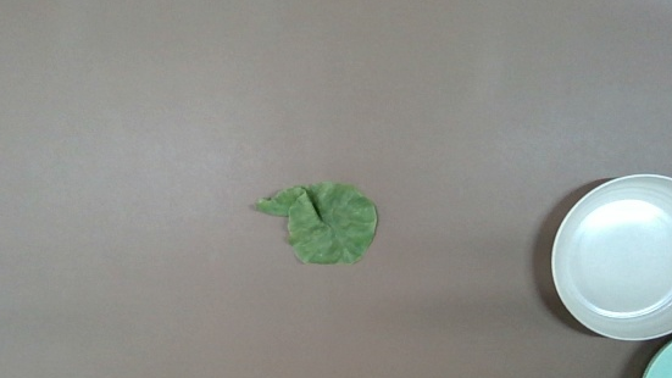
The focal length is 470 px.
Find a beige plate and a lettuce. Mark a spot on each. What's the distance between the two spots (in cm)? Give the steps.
Beige plate: pixel (621, 257), depth ≈ 57.3 cm
Lettuce: pixel (323, 222), depth ≈ 59.7 cm
Difference across the image ≈ 36.6 cm
Depth difference = 59.7 − 57.3 = 2.4 cm
Total distance = √(difference across the image² + depth difference²) = √(36.6² + 2.4²) = 36.7 cm
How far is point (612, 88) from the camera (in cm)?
56.2
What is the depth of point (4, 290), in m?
0.640
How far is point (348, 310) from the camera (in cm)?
61.2
